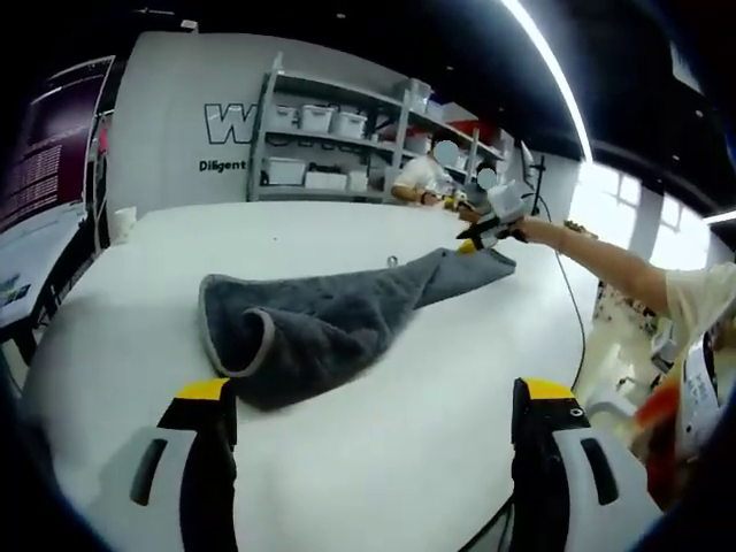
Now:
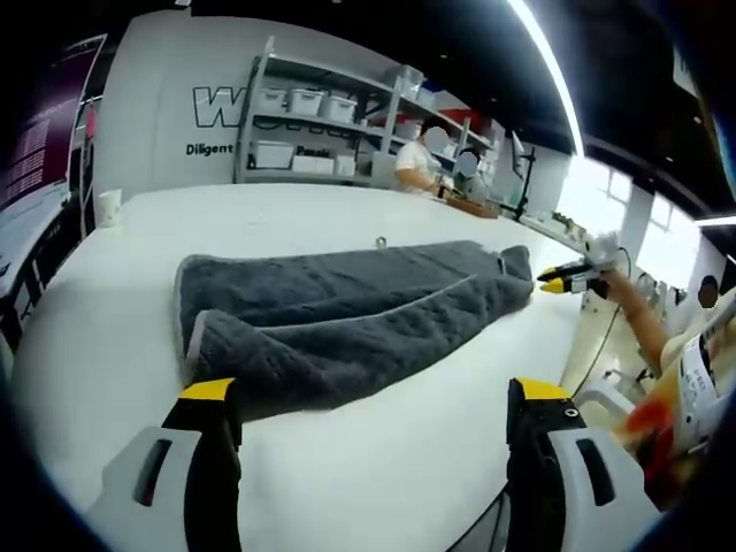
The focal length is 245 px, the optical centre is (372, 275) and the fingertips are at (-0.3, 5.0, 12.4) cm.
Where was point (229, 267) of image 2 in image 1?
[245, 288]
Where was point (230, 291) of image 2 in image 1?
[249, 311]
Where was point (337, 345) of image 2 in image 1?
[349, 358]
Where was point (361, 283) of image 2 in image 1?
[373, 304]
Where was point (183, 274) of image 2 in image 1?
[205, 293]
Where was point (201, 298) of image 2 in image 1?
[223, 318]
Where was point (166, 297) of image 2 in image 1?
[188, 315]
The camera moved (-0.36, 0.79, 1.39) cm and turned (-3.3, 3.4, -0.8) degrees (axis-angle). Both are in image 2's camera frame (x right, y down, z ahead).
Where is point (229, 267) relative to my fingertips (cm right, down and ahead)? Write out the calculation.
Same point in image 1: (245, 288)
Lens distortion: too large to triangulate
Depth by eye ≈ 27.8 cm
Right of the camera ≈ -18.6 cm
Down from the camera ≈ -1.1 cm
Offset = (right, down, depth) − fingertips = (-18.6, -1.1, 27.8) − (-0.3, 5.0, 12.4) = (-18.3, -6.1, 15.4) cm
Between the fingers? no
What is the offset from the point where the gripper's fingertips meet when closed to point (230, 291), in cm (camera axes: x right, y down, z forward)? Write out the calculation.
Same point in image 1: (249, 311)
Lens distortion: too large to triangulate
Depth by eye ≈ 23.6 cm
Right of the camera ≈ -15.7 cm
Down from the camera ≈ 1.7 cm
Offset = (right, down, depth) − fingertips = (-15.7, 1.7, 23.6) − (-0.3, 5.0, 12.4) = (-15.4, -3.3, 11.2) cm
Between the fingers? no
